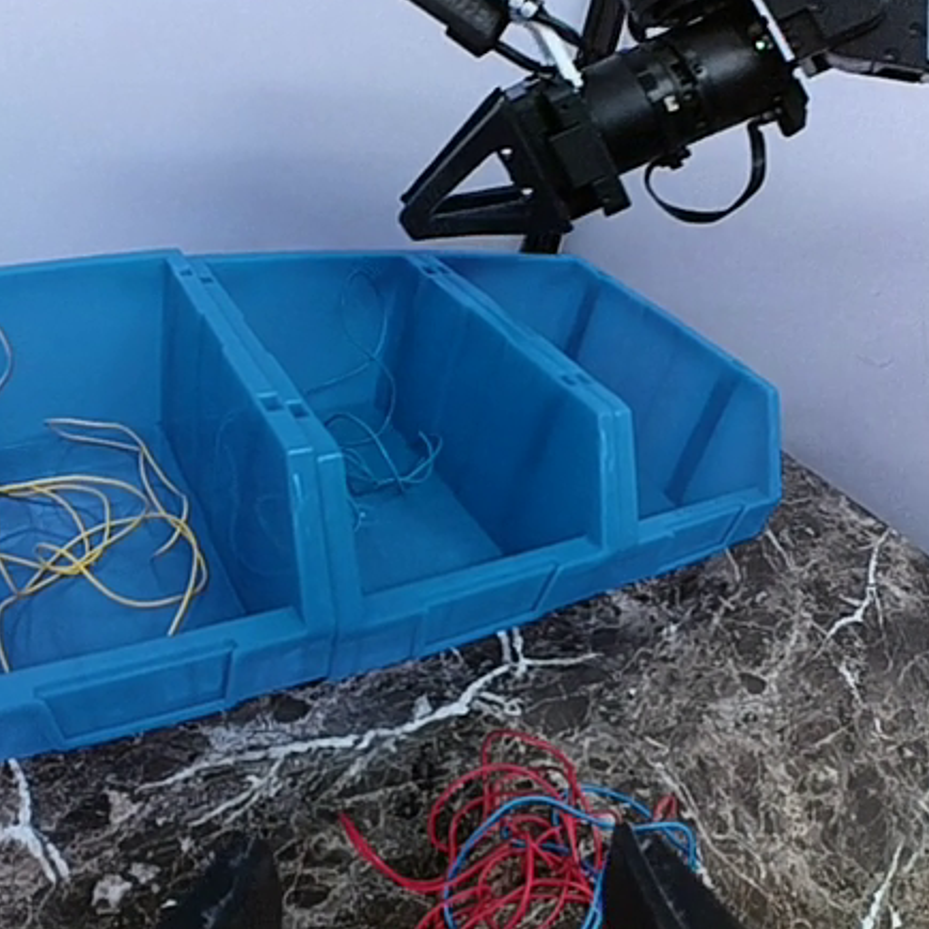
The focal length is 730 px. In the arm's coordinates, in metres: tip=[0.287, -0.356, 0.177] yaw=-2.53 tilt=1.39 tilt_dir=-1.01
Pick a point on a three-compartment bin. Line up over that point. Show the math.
Three-compartment bin: pixel (124, 695)
Going straight down, the gripper lands: below the image
Error right in the image: about -0.086 m
Error up in the image: about 0.107 m
Image right, in the arm's axes = (cos(yaw), sin(yaw)) = (cos(-2.53), sin(-2.53)) = (-0.819, -0.574)
Image up, in the arm's axes = (-sin(yaw), cos(yaw)) = (0.574, -0.819)
Move = error right * image right + error up * image up = -0.086 * (-0.819, -0.574) + 0.107 * (0.574, -0.819) = (0.132, -0.038) m
New position = tip + move = (0.287, -0.356) + (0.132, -0.038) = (0.419, -0.394) m
Length of the move = sqrt(0.132^2 + (-0.038)^2) = 0.137 m
Lined up already (within 0.02 m)? 0.137 >= 0.02, so no
